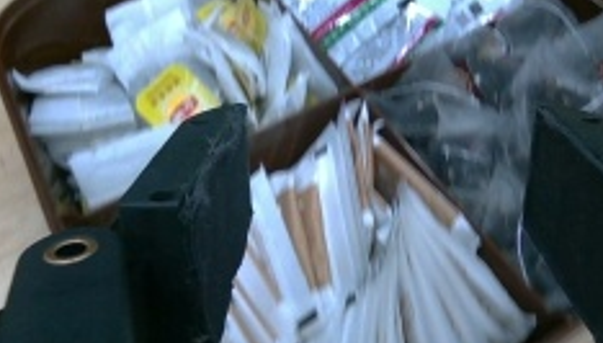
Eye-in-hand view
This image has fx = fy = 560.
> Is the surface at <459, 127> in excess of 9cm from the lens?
yes
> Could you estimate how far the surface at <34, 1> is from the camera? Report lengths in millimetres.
271mm
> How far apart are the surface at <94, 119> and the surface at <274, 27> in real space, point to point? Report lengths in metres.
0.09m
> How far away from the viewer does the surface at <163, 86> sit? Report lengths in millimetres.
252mm
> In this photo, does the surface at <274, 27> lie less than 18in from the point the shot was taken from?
yes
